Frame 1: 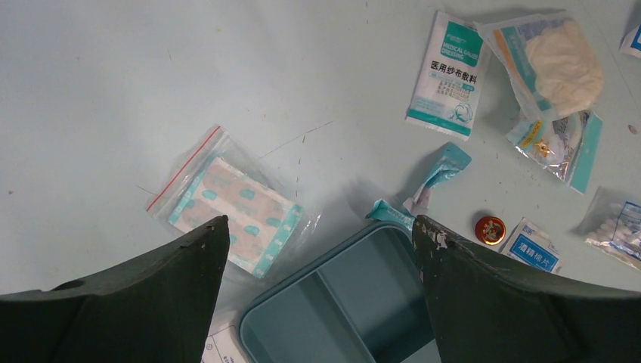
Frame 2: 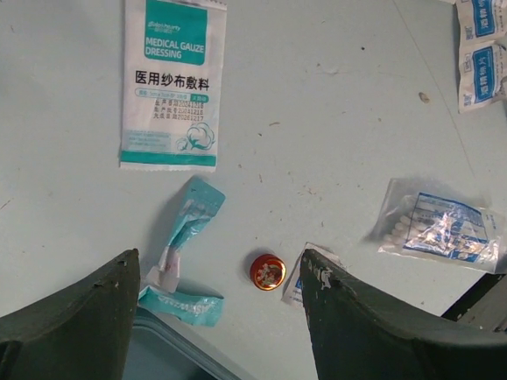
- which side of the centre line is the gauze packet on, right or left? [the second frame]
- Left.
